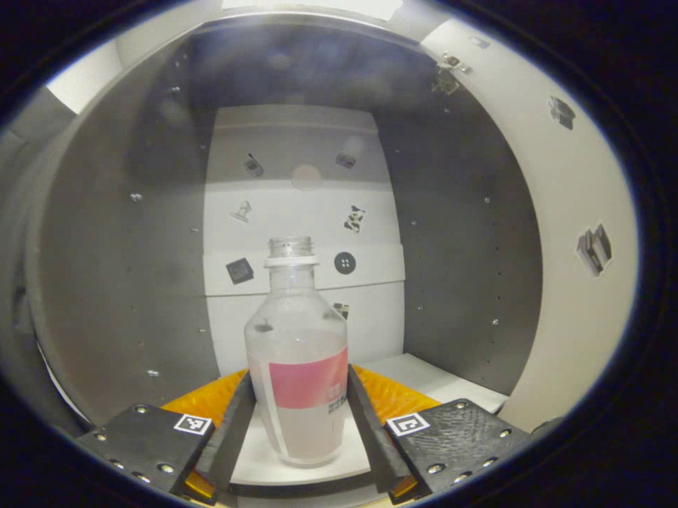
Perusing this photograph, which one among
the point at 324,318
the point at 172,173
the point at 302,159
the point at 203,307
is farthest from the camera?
the point at 302,159

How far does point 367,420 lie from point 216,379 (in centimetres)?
34.5

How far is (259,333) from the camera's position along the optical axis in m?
0.098

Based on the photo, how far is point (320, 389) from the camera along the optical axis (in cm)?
9.5

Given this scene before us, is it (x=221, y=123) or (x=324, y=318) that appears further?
(x=221, y=123)

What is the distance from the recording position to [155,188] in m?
0.158

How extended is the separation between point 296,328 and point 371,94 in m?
0.556

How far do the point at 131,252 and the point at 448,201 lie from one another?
1.286 feet

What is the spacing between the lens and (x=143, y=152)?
0.400ft

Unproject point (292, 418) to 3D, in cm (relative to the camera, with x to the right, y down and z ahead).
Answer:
(-2.0, 10.2, 9.1)

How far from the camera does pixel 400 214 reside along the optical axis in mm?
444

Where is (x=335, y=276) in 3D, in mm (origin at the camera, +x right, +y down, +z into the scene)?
(-6, 45, 398)

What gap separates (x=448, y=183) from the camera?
0.994 feet

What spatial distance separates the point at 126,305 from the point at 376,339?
40.9 centimetres

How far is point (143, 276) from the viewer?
0.452 feet

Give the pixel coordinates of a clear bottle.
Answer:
(296, 353)

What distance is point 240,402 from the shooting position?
3.29 inches

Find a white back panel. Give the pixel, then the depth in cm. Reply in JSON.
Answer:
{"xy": [302, 211], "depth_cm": 39.9}

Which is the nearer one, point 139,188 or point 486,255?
point 139,188
